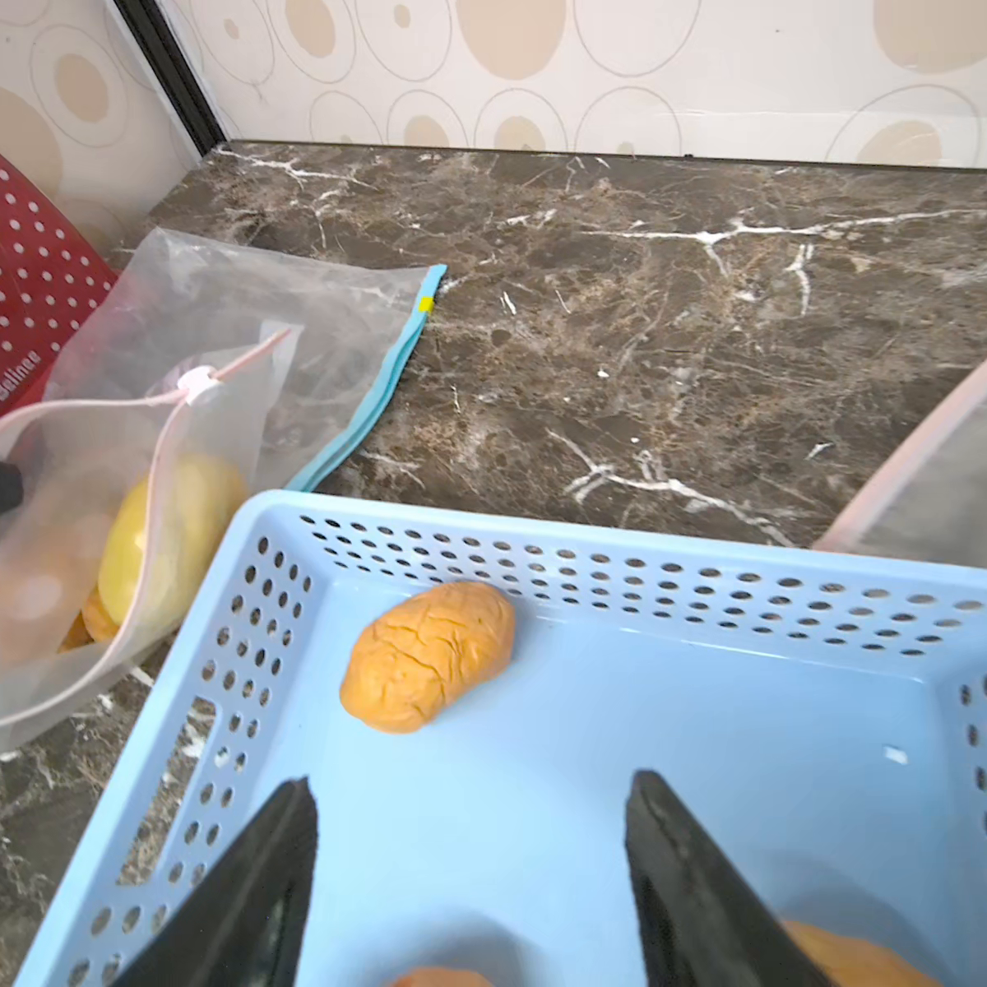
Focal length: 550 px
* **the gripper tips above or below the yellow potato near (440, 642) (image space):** below
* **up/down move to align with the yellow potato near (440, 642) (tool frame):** 8.0 cm down
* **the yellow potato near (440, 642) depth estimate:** 24.8 cm
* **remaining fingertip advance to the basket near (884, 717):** 11.5 cm
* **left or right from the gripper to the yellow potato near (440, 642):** left
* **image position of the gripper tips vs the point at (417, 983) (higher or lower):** higher
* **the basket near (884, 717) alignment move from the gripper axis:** 18.2 cm to the right, 10.4 cm down
